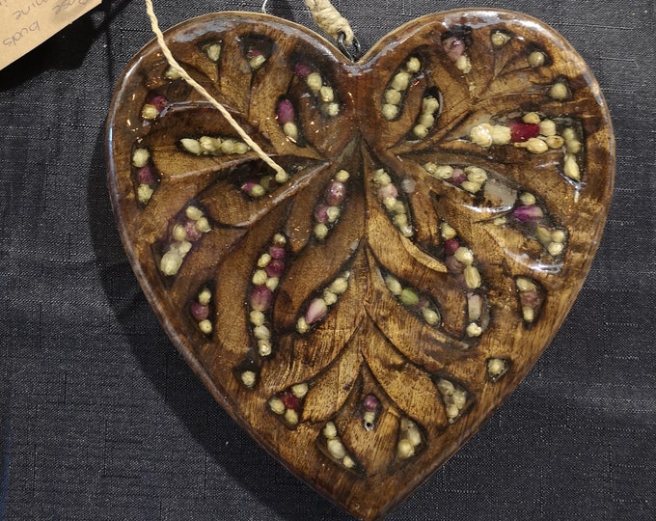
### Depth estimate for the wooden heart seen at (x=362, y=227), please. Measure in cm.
35.2

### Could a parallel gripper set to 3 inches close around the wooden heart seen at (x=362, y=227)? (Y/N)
N.

